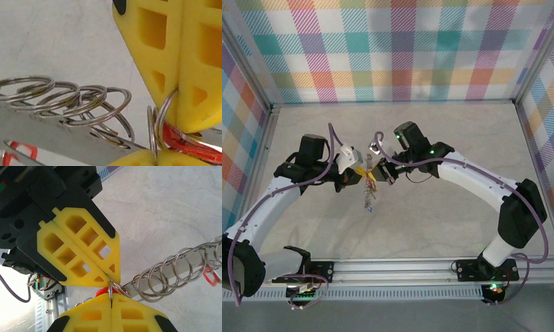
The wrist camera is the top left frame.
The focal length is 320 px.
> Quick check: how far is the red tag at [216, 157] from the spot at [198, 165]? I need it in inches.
1.1 in.
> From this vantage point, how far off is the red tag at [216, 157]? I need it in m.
0.104 m.
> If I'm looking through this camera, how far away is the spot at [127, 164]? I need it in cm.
8.3 cm.
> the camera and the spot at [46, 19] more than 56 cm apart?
No.
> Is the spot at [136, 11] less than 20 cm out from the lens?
Yes.
